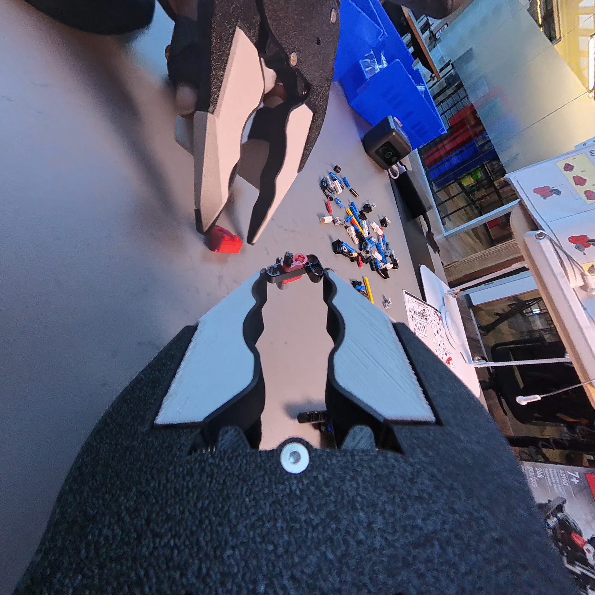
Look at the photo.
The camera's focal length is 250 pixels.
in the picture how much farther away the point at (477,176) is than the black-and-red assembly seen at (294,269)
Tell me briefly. Roughly 4.08 m farther from the camera.
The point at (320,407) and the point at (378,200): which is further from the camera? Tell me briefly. The point at (378,200) is deeper.
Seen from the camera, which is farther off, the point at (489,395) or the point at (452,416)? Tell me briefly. The point at (489,395), by depth.
